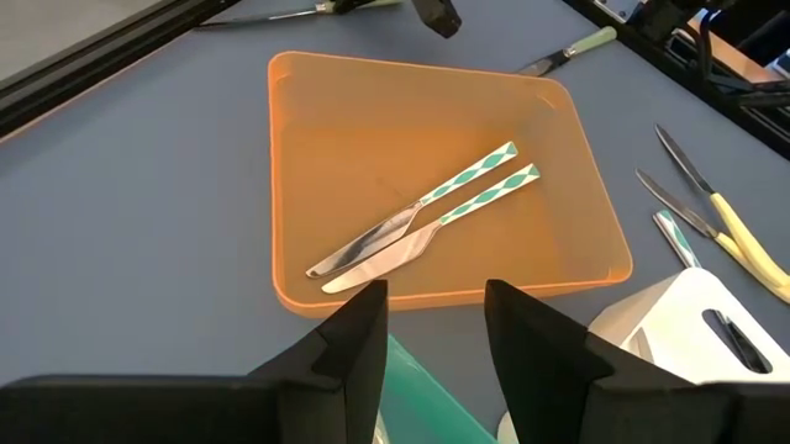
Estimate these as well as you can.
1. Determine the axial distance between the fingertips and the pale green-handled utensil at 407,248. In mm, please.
194
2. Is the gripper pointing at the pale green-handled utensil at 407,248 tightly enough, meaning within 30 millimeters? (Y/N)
N
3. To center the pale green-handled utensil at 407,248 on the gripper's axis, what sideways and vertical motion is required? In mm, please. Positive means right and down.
[-4, 69]
